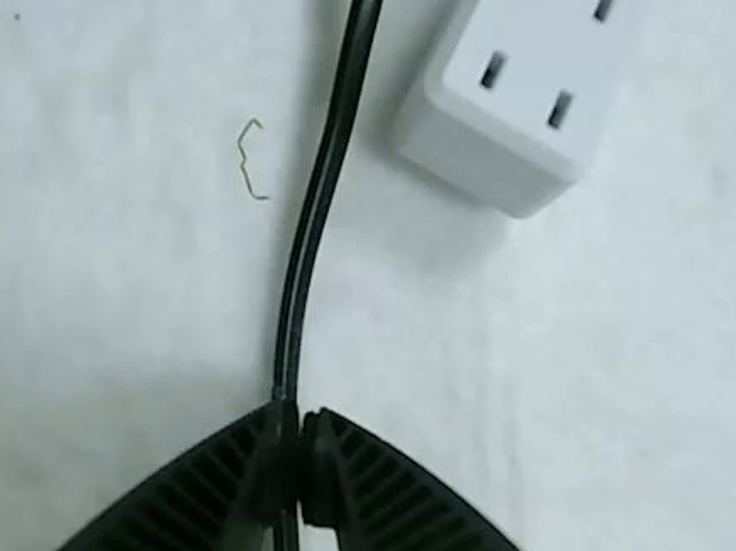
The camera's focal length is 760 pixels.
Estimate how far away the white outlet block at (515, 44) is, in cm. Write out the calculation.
Physical span ≈ 2.8 cm
Edges: (453, 12), (615, 97)
Span in the image = sqrt((615 - 453)^2 + (97 - 12)^2) = 183 px
Distance = focal length * physical span / span in the image = 760 * 2.8 / 183 = 11.6 cm
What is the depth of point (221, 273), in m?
0.13
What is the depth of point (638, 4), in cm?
12.2
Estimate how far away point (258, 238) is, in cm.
13.4
